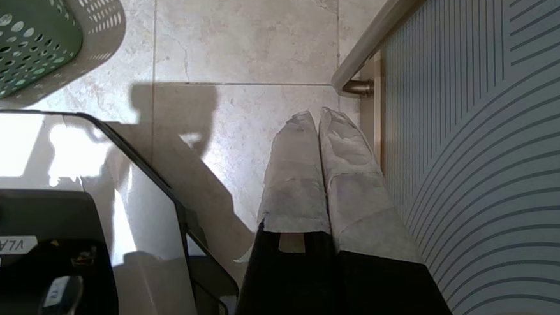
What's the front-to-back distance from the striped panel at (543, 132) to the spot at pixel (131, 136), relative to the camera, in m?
Roughly 0.453 m.

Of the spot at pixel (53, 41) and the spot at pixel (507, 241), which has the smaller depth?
The spot at pixel (507, 241).

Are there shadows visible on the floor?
Yes, shadows are visible.

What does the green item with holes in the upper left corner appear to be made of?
It appears to be plastic.

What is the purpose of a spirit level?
A spirit level is used to check whether a surface is perfectly horizontal or vertical.

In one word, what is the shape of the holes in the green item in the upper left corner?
Oval

